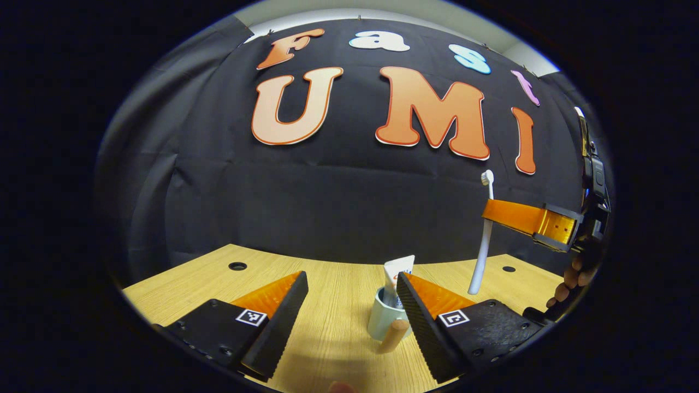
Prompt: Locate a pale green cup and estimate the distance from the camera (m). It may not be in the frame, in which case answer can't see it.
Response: (384, 325), 0.19 m

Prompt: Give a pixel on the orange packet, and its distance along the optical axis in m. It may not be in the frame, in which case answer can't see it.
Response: can't see it

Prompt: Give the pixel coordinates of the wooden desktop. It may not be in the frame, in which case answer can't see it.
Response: (327, 306)

